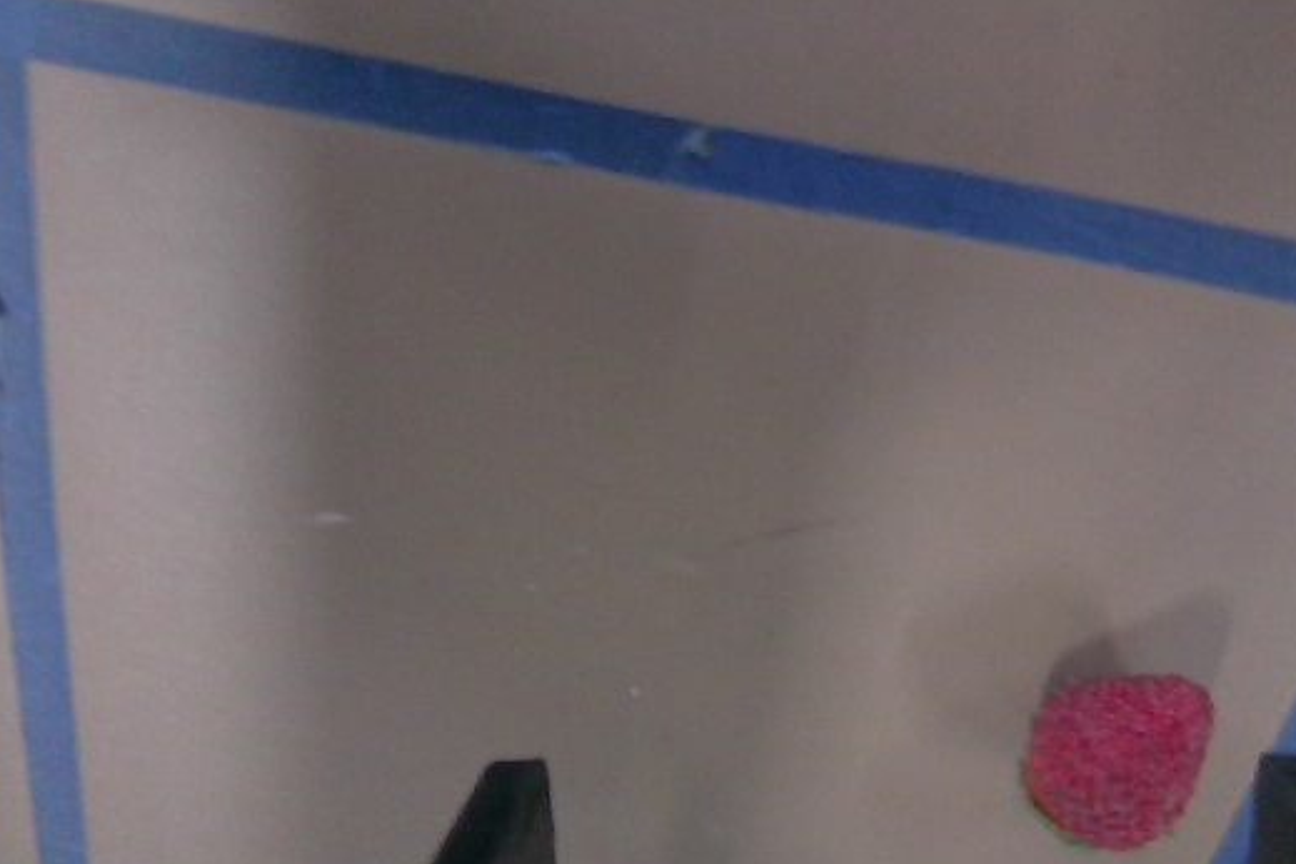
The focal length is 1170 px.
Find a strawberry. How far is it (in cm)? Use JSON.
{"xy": [1119, 742], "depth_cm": 20.0}
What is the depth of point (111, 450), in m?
0.193
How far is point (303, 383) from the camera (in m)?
0.189
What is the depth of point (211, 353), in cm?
18.6
